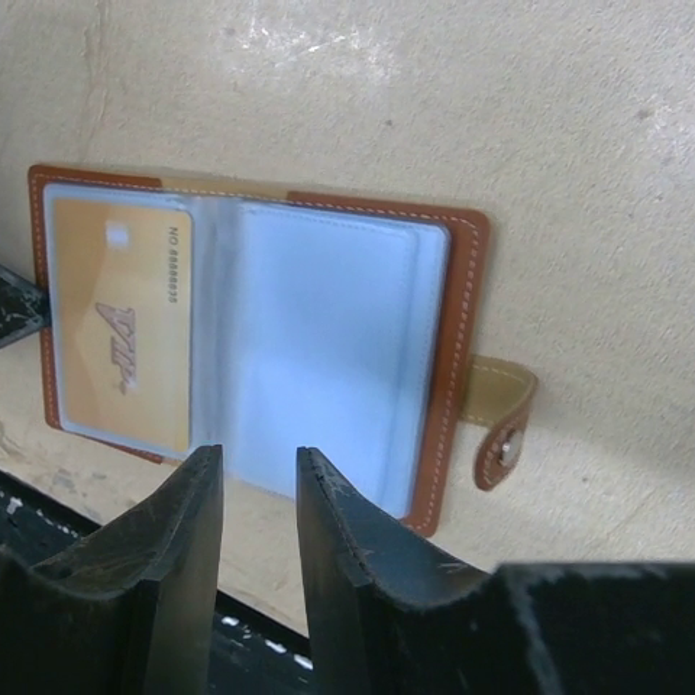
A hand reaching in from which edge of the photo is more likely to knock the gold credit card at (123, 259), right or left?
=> left
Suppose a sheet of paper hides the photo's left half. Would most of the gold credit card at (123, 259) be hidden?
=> yes
